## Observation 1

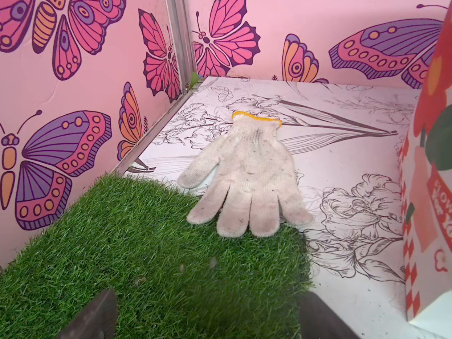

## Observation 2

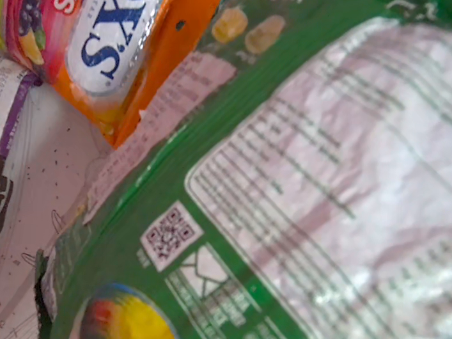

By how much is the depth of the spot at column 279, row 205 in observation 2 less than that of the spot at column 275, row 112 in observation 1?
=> 33.4cm
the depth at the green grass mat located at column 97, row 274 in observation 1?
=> approximately 21.8cm
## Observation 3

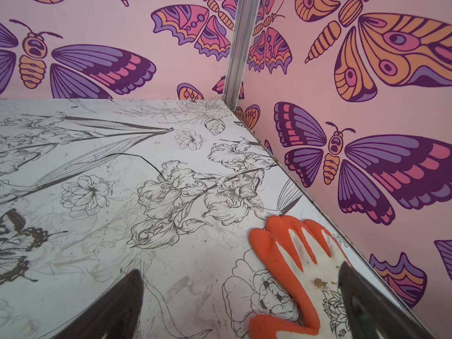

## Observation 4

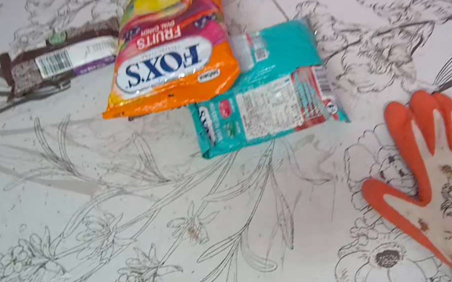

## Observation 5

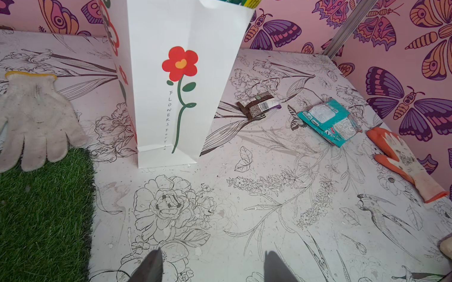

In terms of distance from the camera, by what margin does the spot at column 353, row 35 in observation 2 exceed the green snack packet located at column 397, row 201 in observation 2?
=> approximately 2.1cm
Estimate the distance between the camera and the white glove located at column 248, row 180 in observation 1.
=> approximately 29.7cm
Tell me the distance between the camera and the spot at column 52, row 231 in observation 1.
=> approximately 25.6cm
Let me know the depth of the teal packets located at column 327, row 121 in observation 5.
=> approximately 56.0cm
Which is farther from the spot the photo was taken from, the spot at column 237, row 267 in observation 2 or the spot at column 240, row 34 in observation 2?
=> the spot at column 240, row 34 in observation 2
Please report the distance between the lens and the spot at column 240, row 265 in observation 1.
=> approximately 22.0cm
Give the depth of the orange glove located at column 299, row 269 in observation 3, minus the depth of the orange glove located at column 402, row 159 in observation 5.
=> -38.0cm
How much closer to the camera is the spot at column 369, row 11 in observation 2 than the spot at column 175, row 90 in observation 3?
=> 41.4cm
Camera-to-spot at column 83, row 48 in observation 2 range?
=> approximately 21.6cm
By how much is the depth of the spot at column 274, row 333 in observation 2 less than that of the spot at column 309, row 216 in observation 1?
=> 16.8cm
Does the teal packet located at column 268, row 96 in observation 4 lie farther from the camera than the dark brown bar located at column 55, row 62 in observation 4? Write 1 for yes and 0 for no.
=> 0
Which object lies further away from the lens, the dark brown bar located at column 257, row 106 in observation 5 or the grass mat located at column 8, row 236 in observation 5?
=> the dark brown bar
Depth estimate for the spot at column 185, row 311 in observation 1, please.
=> approximately 19.4cm
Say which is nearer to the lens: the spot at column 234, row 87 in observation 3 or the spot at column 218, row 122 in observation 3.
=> the spot at column 218, row 122 in observation 3
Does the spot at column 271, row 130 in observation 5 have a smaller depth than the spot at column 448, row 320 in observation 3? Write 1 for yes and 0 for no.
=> 0
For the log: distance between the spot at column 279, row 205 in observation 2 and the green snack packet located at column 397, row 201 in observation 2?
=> approximately 1.9cm
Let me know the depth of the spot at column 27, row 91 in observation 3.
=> approximately 40.1cm
